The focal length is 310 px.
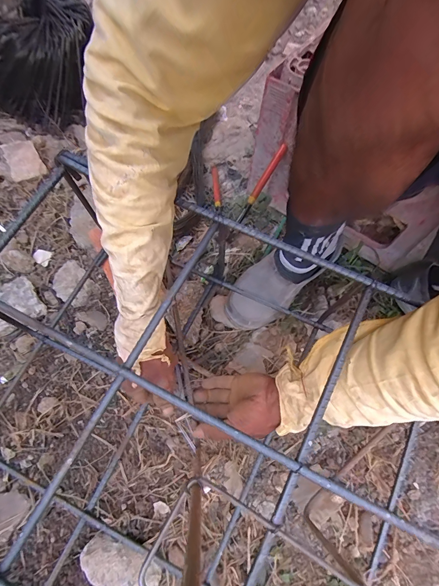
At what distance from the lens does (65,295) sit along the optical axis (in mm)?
564

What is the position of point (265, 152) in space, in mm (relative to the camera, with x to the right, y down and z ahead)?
(91, -283, 642)

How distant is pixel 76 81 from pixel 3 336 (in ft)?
2.023

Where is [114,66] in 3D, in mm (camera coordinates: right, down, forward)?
(-75, -160, 225)

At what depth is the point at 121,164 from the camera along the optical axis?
25.5cm

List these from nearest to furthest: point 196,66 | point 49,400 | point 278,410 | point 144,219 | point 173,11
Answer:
point 173,11 → point 196,66 → point 144,219 → point 278,410 → point 49,400

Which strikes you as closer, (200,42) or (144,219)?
(200,42)

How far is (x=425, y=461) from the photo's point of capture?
0.492 m

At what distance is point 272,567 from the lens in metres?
0.401

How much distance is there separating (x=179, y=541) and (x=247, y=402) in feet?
0.741

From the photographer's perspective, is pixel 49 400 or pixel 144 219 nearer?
pixel 144 219

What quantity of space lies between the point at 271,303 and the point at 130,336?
0.880 feet

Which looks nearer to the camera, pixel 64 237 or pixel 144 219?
pixel 144 219

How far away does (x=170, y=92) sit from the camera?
234mm

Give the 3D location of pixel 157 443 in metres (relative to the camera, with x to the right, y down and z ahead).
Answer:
(-0.100, 0.244, 0.480)

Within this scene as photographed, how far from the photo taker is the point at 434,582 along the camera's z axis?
415mm

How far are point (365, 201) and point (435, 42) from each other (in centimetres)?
13.6

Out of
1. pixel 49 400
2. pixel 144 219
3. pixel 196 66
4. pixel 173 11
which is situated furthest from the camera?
pixel 49 400

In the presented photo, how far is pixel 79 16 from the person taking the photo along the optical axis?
2.347 ft

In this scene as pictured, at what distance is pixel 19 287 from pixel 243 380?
1.430ft

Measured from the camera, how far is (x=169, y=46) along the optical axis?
0.206m

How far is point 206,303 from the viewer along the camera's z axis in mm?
504

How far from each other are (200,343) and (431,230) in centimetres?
45.3
